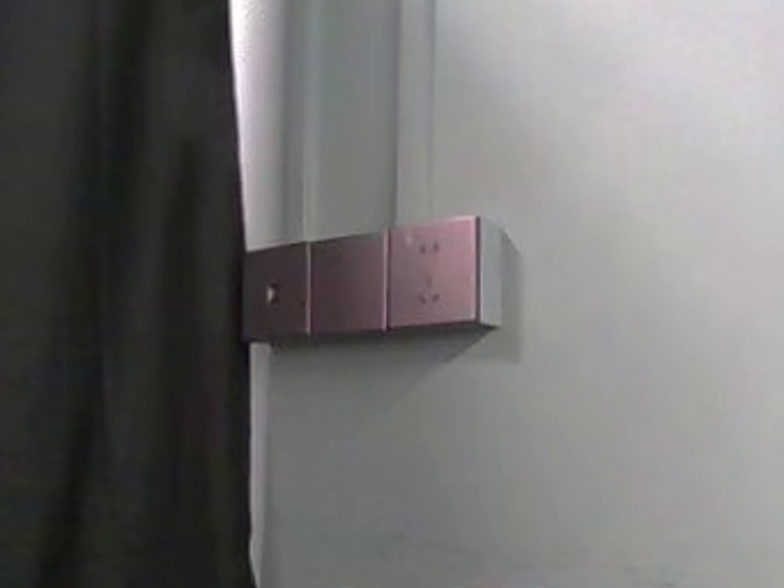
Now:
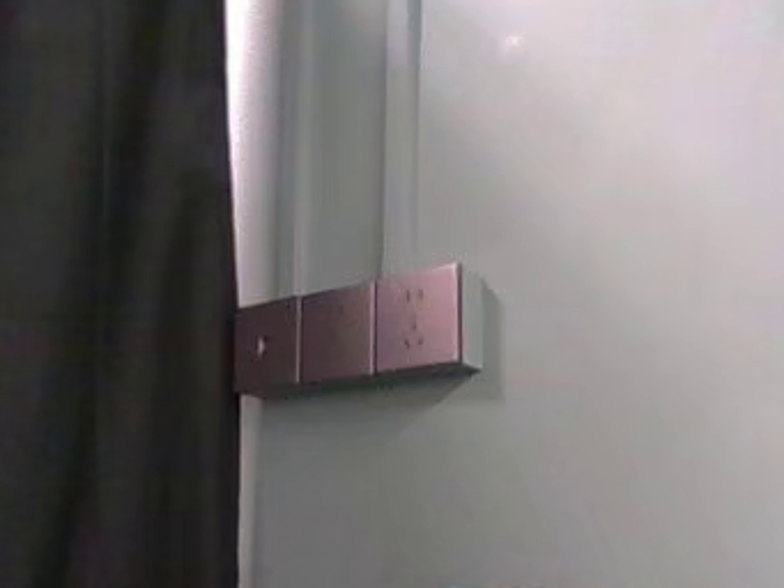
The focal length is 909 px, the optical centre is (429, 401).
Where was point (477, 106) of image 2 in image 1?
[498, 41]
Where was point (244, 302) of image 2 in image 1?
[253, 245]
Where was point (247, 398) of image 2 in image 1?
[257, 346]
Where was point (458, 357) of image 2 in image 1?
[475, 315]
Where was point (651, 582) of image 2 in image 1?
[670, 556]
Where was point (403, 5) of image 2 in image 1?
out of view
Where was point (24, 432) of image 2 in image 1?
[28, 387]
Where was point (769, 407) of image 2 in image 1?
out of view
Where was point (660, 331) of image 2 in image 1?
[689, 297]
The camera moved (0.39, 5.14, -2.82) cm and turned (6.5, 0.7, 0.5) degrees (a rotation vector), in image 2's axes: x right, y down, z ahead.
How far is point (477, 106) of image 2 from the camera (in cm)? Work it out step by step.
Match in image 1: (498, 41)
Lens distortion: small
With the camera's turn undone = (498, 41) rotated by (-6.5, -0.7, -0.5) degrees = (482, 155)
Parallax in y = 155 − 106 = 49 px
Pixels from centre = 155 − 401 = -246 px
Depth = (focal length × move down − pixels from centre × move ahead) ÷ parallax = (909 × 5.14 − (-246) × (-2.82)) ÷ 49 = (4672.26 − 693.72) ÷ 49 = 3978.54 ÷ 49 = 81.2 cm
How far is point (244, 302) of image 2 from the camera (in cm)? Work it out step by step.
Match in image 1: (253, 245)
Lens distortion: small
With the camera's turn undone = (253, 245) rotated by (-6.5, -0.7, -0.5) degrees = (243, 351)
Parallax in y = 351 − 302 = 49 px
Pixels from centre = 351 − 401 = -50 px
Depth = (focal length × move down − pixels from centre × move ahead) ÷ parallax = (909 × 5.14 − (-50) × (-2.82)) ÷ 49 = (4672.26 − 141) ÷ 49 = 4531.26 ÷ 49 = 92.5 cm
